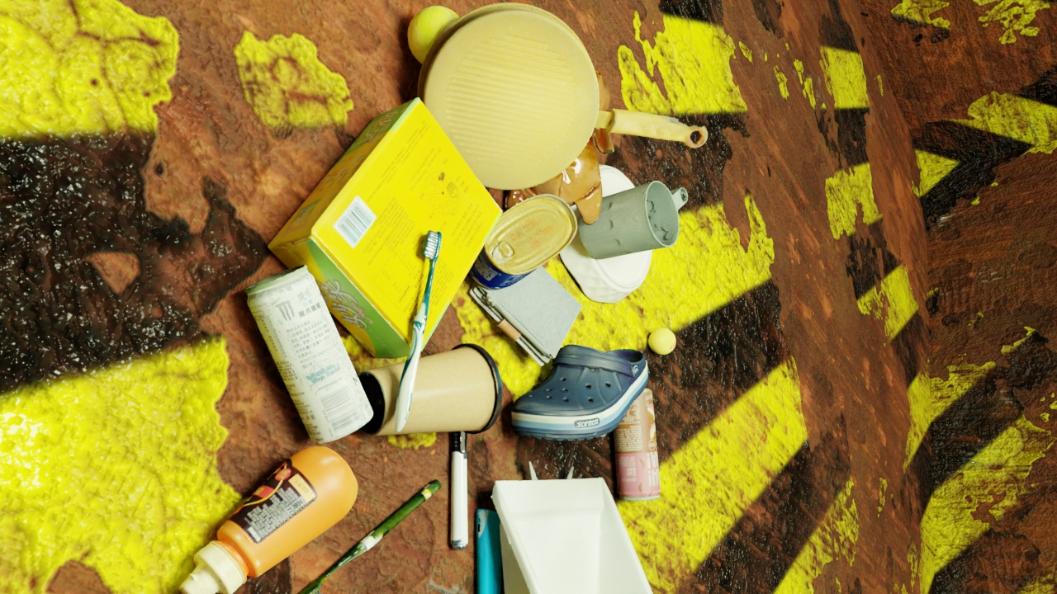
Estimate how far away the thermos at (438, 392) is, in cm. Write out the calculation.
Edge pixels: (362, 387), (502, 384)
Actual span across the view ≈ 13.6 cm
Span in pixels = sqrt((502 - 362)^2 + (387 - 384)^2) = 140 px
Focal length ≈ 760 px
Distance from the camera = focal length * actual span / span in pixels = 760 * 13.6 / 140 = 73.8 cm
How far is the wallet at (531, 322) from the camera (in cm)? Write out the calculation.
Edge pixels: (472, 280), (553, 358)
Actual span across the view ≈ 13.4 cm
Span in pixels = sqrt((553 - 472)^2 + (358 - 280)^2) = 112 px
Distance from the camera = focal length * actual span / span in pixels = 760 * 13.4 / 112 = 90.9 cm
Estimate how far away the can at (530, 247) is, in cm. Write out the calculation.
Edge pixels: (470, 274), (570, 206)
Actual span across the view ≈ 13.8 cm
Span in pixels = sqrt((570 - 470)^2 + (274 - 206)^2) = 121 px
Distance from the camera = focal length * actual span / span in pixels = 760 * 13.8 / 121 = 86.7 cm
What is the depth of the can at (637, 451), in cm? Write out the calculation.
Edge pixels: (645, 388), (653, 499)
Actual span across the view ≈ 15.1 cm
Span in pixels = sqrt((653 - 645)^2 + (499 - 388)^2) = 111 px
Distance from the camera = focal length * actual span / span in pixels = 760 * 15.1 / 111 = 103.4 cm
